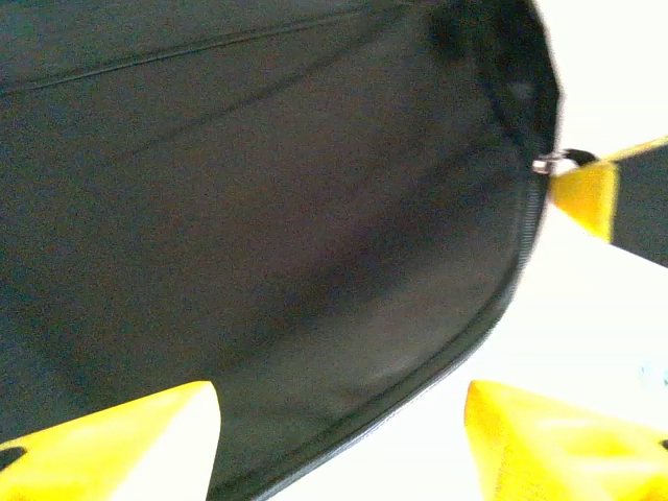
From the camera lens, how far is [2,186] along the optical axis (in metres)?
0.156

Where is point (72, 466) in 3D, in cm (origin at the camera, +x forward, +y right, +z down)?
(6.0, -3.9, 3.2)

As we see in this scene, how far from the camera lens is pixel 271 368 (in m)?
0.169

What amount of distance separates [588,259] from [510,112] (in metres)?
0.157

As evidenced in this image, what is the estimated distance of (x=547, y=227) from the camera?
0.963 feet

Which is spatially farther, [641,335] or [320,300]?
[641,335]

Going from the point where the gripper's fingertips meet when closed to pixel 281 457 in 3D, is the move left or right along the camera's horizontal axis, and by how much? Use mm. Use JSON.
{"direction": "left", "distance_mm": 23}

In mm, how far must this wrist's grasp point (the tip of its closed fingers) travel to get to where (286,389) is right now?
82

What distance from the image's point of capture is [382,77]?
0.193 m

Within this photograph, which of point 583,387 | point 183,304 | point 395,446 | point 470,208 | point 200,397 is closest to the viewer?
point 200,397

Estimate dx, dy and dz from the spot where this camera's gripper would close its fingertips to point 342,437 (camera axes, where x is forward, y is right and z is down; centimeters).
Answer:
(8.1, 0.2, 4.5)

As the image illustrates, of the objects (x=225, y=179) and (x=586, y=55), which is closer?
(x=225, y=179)

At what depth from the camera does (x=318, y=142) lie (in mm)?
185

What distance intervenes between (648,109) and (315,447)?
0.376 meters

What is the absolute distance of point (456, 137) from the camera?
20.4cm

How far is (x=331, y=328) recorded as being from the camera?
0.582ft

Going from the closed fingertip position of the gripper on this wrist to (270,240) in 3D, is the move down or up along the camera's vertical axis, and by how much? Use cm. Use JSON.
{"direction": "up", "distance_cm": 3.9}

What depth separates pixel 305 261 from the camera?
180 millimetres

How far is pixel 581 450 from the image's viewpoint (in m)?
0.072

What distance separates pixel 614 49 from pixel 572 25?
4.7 centimetres

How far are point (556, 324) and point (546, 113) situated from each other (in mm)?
155

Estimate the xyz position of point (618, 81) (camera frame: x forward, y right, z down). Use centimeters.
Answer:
(32.7, 22.9, -13.5)

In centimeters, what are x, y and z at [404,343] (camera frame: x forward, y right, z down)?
(18.7, 3.2, 4.3)

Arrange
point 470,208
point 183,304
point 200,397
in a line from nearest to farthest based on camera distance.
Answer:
1. point 200,397
2. point 183,304
3. point 470,208

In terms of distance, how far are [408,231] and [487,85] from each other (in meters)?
0.092

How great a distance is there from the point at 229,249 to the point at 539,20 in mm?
197

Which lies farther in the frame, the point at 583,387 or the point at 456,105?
the point at 583,387
